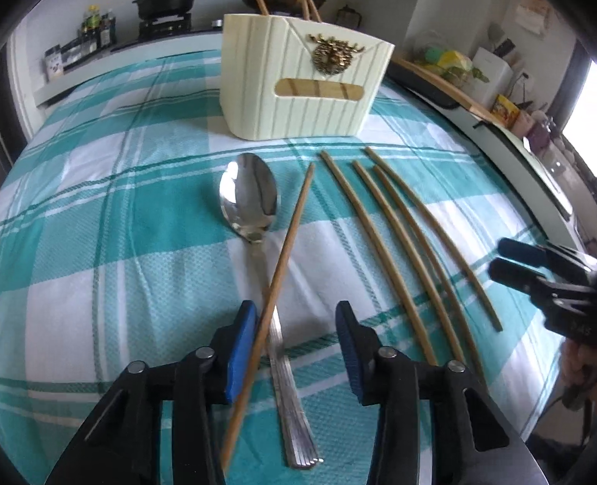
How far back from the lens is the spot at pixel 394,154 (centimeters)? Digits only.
25.6
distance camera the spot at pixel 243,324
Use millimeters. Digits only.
93
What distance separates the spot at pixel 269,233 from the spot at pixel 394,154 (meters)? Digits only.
0.195
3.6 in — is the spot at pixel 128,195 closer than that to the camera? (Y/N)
N
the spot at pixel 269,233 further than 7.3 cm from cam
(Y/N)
Y
